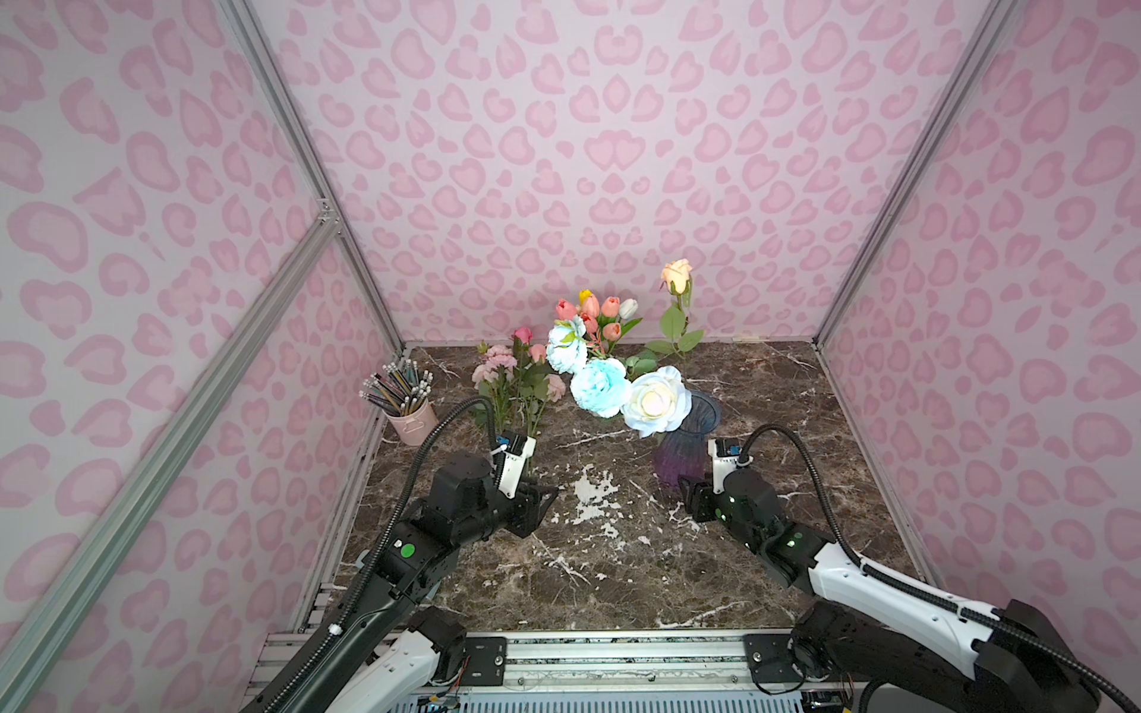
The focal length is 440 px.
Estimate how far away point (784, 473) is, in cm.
97.7
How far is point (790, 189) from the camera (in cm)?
95.1
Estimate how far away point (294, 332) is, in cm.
86.7
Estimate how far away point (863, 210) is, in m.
0.981
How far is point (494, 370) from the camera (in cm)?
108.3
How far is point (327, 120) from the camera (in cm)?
83.9
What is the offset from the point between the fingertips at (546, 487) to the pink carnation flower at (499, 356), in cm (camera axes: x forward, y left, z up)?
33.3, 14.3, 23.4
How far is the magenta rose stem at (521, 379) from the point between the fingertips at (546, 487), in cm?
42.5
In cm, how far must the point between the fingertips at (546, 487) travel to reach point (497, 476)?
9.1
